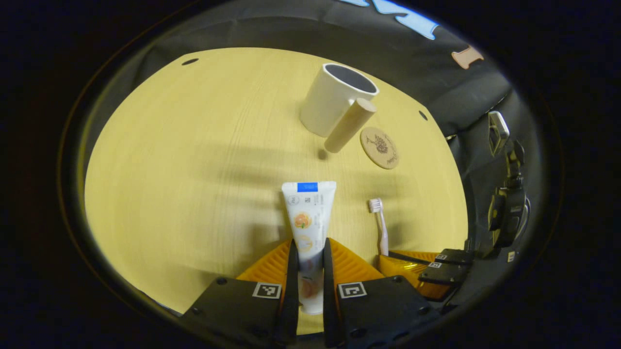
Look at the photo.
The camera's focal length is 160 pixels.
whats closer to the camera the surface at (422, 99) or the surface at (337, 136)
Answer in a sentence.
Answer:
Weighing the surface at (422, 99) against the surface at (337, 136) for camera distance, the nearer is the surface at (337, 136).
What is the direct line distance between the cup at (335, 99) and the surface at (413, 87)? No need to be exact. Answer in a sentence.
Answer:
Going straight from the cup at (335, 99) to the surface at (413, 87) covers 629 mm.
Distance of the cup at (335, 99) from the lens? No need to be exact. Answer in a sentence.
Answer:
The cup at (335, 99) sits 155 mm from the camera.
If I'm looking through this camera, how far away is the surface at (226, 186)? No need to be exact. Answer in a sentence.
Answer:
The camera sees the surface at (226, 186) at a depth of 158 mm.
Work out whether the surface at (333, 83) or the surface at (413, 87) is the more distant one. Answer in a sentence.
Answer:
When the surface at (333, 83) and the surface at (413, 87) are compared by camera distance, the farther is the surface at (413, 87).
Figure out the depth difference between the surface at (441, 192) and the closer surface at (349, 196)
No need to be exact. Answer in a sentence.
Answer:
How much farther the surface at (441, 192) is than the surface at (349, 196) from the camera: 106 mm.
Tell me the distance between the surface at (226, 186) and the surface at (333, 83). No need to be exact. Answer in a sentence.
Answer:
A string stretched from the surface at (226, 186) to the surface at (333, 83) would measure 177 mm.
